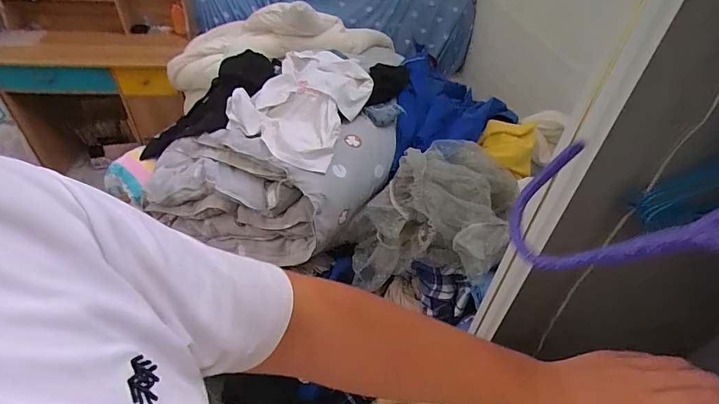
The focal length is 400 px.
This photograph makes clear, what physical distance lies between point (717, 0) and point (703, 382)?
1.041ft

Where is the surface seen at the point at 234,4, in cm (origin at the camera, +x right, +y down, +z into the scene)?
(-56.6, -89.6, 182.1)

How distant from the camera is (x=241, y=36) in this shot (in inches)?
53.35

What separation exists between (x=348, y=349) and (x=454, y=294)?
0.56 m

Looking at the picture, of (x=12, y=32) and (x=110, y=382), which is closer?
(x=110, y=382)

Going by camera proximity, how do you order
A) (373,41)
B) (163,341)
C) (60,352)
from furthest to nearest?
(373,41)
(163,341)
(60,352)

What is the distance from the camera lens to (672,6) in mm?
341

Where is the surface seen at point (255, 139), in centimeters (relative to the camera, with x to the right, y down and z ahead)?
(-23.5, -14.2, 90.5)

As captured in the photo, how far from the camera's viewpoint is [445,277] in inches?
33.49

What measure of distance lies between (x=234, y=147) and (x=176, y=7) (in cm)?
126.9

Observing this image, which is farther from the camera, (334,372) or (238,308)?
(334,372)

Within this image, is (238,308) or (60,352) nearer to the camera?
(60,352)

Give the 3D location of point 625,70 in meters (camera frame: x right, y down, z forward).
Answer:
(0.263, -0.130, 0.390)

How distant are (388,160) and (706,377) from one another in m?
0.72

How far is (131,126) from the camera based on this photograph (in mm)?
2037

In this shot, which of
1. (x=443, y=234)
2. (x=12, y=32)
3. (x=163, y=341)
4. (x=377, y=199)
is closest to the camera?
(x=163, y=341)

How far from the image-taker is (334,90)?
0.90 metres

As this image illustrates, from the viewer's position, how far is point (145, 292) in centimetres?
25.5

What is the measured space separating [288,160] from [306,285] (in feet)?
1.59

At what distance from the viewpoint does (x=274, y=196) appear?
87.5 cm

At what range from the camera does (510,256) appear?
1.995 ft

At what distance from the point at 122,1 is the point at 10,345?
6.943ft

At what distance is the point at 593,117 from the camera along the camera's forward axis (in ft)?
1.43
